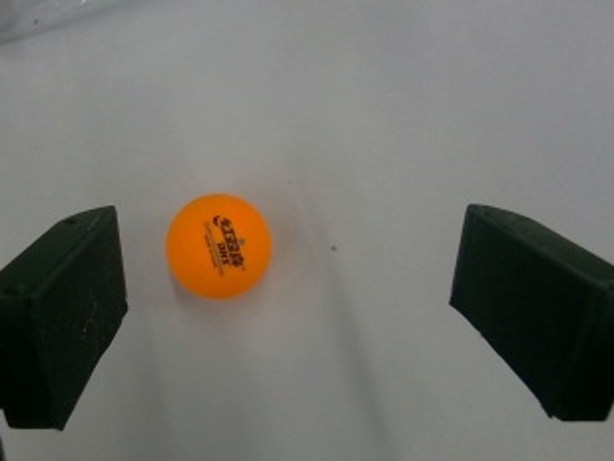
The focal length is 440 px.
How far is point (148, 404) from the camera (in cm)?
17.4
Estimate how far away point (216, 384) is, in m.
0.175
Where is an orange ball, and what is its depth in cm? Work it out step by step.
Location: (220, 234)
Edges: (166, 246), (270, 246)
Apparent size = 270 − 166 = 104 px
Real size ≈ 3.8 cm
Depth = focal length × real size ÷ apparent size = 440 × 3.8 ÷ 104 = 16.1 cm
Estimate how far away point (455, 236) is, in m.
0.183
